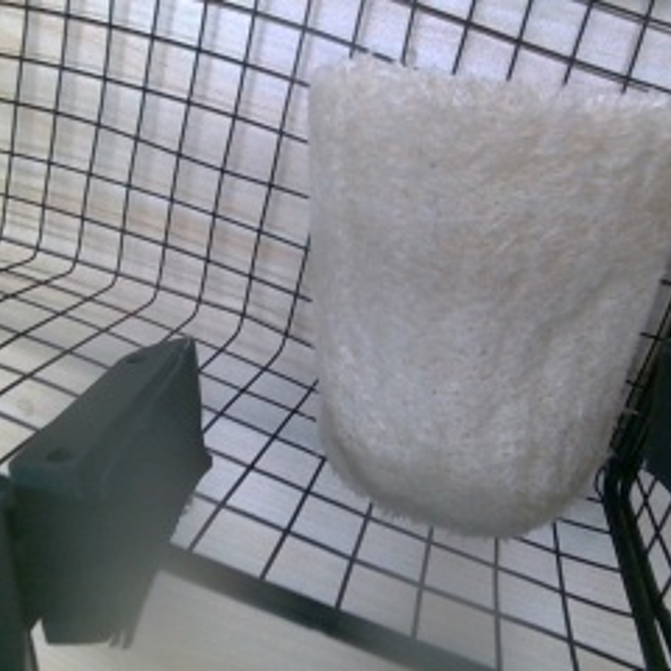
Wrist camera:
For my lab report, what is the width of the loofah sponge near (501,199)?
45 millimetres
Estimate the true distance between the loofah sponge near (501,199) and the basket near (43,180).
154 millimetres
